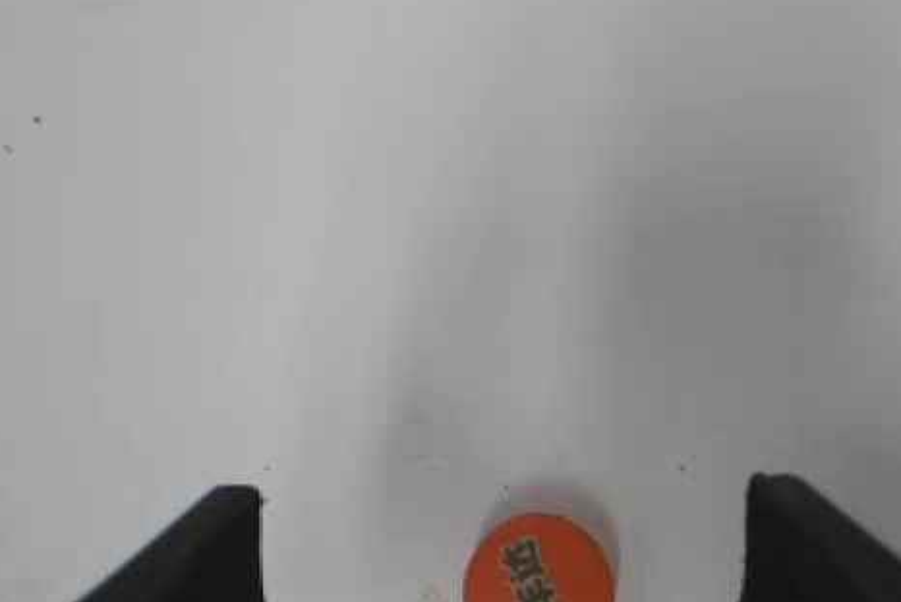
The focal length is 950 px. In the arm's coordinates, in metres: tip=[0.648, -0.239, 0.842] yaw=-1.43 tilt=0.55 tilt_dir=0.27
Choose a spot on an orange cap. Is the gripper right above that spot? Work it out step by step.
Orange cap: pixel (538, 587)
Where the gripper would land: (521, 531)
Offset right in the image ≈ 0.004 m
Offset up in the image ≈ -0.010 m
Image right, in the arm's axes = (cos(yaw), sin(yaw)) = (cos(-1.43), sin(-1.43)) = (0.140, -0.990)
Image up, in the arm's axes = (-sin(yaw), cos(yaw)) = (0.990, 0.140)
Move = offset right · image right + offset up · image up = 0.004 · (0.140, -0.990) + (-0.010) · (0.990, 0.140) = (-0.009, -0.005) m
Target = tip + move = (0.648, -0.239) + (-0.009, -0.005) = (0.639, -0.244) m
Length of the move = √((-0.009)² + (-0.005)²) = 0.010 m
Lined up (within 0.02 m)? 0.010 < 0.02, so yes
